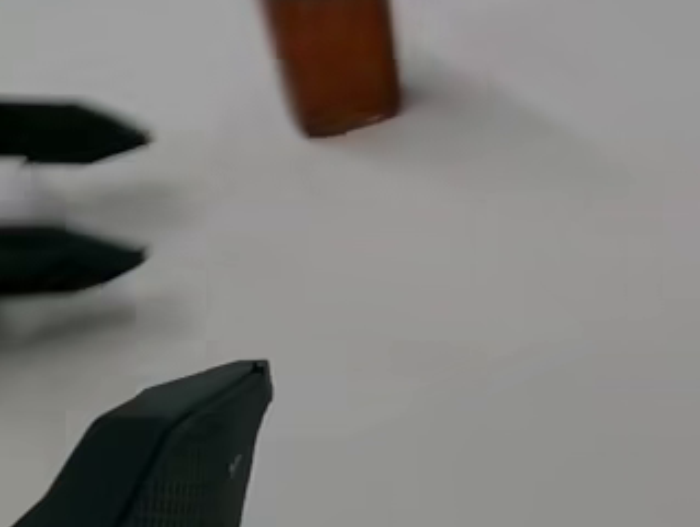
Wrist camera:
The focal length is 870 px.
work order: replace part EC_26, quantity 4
> Taking 50 cm as the threshold, is pixel 84,304 beyond it from the camera? (yes/no)
no
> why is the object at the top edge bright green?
it's actually reddish-brown, not green
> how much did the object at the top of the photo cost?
can't tell from the photo
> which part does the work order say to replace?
the work order says to replace part EC_26.
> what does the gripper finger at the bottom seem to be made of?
it looks like it's made of hard plastic.
> How far does the spot at 332,58 lie from the point of view of this shot?
40.7 cm
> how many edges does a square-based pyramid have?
a square-based pyramid has eight edges.
